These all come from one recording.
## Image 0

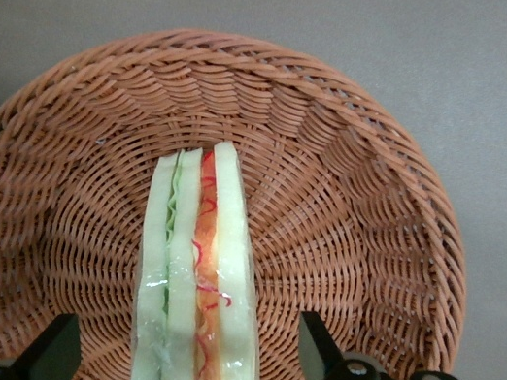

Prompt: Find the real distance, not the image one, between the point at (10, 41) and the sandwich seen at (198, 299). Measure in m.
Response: 0.204

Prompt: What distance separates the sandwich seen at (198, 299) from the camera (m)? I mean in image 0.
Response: 0.159

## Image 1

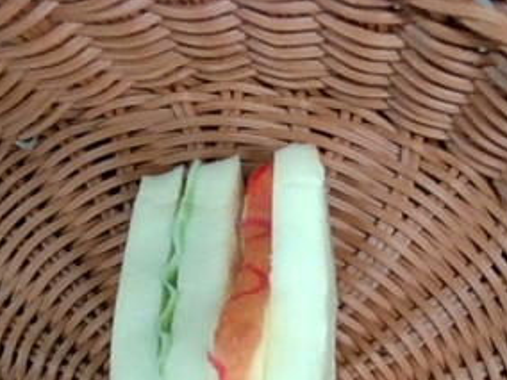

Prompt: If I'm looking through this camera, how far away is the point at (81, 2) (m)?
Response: 0.171

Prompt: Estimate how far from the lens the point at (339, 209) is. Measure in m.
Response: 0.196

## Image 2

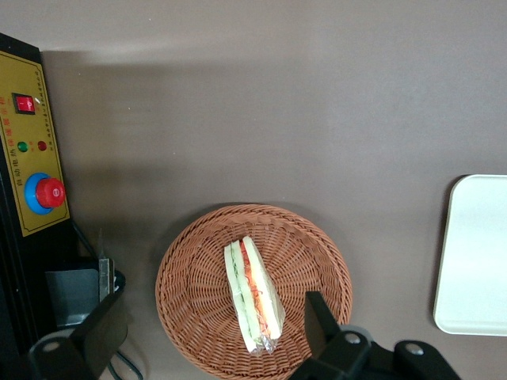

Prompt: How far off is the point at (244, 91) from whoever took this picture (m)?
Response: 0.452

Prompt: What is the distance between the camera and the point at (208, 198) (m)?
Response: 0.485

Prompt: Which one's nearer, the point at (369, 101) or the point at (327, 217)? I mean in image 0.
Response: point at (369, 101)

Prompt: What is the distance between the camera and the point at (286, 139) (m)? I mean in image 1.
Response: 0.198

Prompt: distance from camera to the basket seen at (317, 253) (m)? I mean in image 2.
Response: 0.466

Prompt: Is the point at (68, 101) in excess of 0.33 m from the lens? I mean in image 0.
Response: No.

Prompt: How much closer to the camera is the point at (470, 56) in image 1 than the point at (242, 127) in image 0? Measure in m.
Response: 0.068

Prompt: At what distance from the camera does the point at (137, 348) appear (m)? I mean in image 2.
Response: 0.542

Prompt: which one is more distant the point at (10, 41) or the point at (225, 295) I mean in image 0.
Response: point at (10, 41)

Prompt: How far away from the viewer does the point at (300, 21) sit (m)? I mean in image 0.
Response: 0.229

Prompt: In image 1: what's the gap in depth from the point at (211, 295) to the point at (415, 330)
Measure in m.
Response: 0.049

